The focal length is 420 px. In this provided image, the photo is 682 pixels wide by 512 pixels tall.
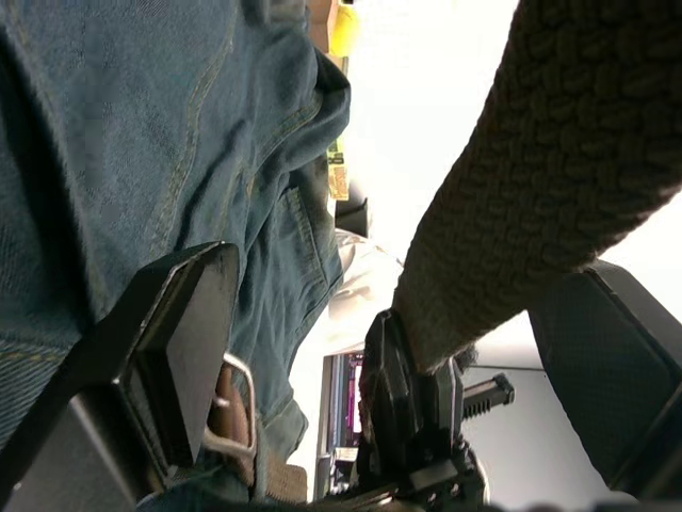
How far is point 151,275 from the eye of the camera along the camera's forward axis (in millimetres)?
73

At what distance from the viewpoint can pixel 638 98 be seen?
0.065 metres

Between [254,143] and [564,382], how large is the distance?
0.215 metres

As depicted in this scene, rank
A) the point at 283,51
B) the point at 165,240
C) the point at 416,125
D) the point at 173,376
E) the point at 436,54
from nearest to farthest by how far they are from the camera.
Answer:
the point at 173,376 → the point at 165,240 → the point at 283,51 → the point at 436,54 → the point at 416,125

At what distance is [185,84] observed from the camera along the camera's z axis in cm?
16.8

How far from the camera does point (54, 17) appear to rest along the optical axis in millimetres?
103

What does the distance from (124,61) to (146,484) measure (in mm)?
120

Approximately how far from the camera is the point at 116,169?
0.128m

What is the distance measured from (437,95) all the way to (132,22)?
2.423ft

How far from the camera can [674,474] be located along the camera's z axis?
2.45 inches

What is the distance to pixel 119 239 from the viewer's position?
0.131 meters

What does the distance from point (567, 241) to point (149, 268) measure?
0.073 metres

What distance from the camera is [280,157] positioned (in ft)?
0.960

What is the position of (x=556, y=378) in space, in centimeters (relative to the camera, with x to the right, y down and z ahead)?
(4.6, 2.6, 8.6)

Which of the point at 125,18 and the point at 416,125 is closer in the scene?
the point at 125,18

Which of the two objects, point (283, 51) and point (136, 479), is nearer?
point (136, 479)

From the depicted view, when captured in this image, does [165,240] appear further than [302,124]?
No

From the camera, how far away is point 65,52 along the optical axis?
106 mm

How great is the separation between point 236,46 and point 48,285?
160 millimetres

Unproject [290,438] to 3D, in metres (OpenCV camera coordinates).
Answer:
(-0.037, 0.150, 0.336)

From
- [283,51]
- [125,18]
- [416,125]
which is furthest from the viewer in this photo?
[416,125]

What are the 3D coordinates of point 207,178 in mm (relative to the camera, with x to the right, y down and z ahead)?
(-58, -33, 192)

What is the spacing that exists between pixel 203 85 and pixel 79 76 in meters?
0.076
